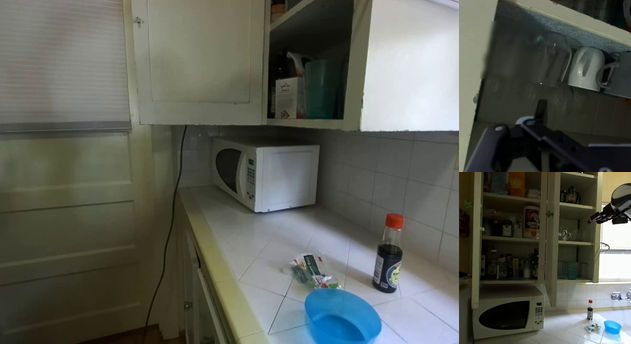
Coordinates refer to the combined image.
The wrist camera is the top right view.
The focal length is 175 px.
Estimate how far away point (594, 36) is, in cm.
33.2
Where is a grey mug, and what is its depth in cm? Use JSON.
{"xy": [629, 75], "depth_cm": 37.5}
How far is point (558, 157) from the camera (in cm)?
8.4
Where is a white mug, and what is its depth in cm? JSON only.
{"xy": [586, 68], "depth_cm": 40.3}
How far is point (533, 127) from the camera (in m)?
0.110
